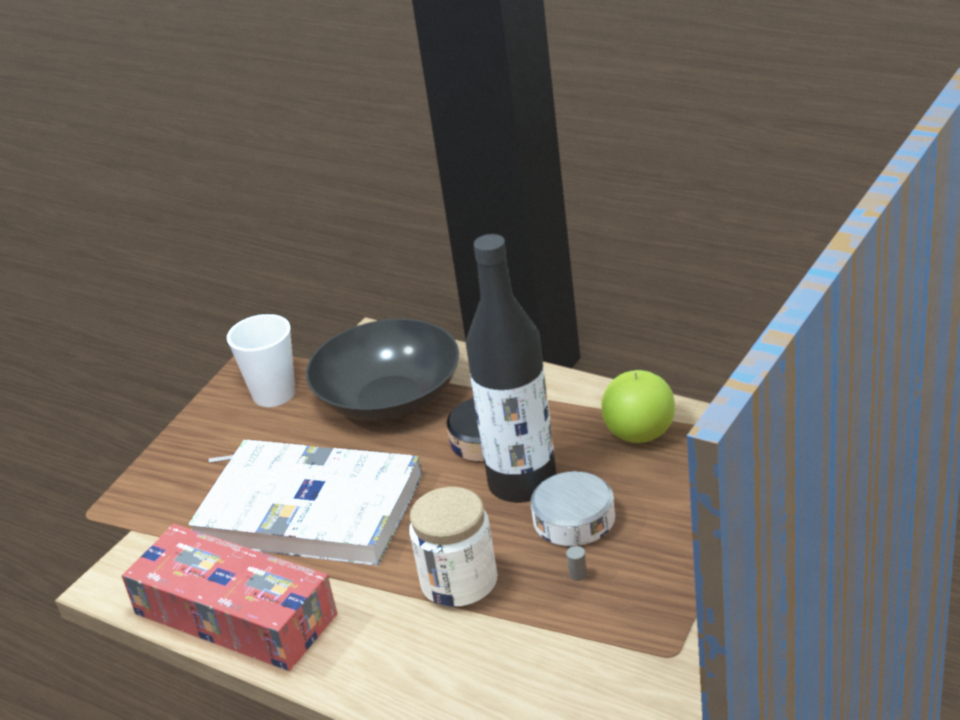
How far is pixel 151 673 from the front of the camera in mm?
2665

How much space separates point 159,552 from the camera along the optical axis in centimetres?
147.2

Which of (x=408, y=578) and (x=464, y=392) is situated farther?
(x=464, y=392)

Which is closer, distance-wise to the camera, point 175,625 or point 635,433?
point 175,625

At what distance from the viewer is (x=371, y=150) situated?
4311 mm

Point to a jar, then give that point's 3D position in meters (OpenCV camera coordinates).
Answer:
(453, 546), at (-0.025, 0.178, 1.384)

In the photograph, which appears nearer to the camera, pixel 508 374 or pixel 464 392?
pixel 508 374

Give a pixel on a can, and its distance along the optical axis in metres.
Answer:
(573,509), 1.476 metres

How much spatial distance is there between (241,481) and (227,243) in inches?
96.22

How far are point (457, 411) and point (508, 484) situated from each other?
13.6 cm

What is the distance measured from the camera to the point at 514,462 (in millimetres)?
1516

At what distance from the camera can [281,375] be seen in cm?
172.5

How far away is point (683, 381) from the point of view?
3.19 m

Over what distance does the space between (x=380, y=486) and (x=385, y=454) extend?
0.178 ft

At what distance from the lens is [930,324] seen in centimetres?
127.2

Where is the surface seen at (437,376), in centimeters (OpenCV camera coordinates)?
(-5.1, 2.0, 173.5)

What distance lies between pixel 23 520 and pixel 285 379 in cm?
156.7

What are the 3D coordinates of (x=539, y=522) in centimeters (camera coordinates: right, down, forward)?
(6.1, 16.6, 148.2)

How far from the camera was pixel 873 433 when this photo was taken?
46.68 inches
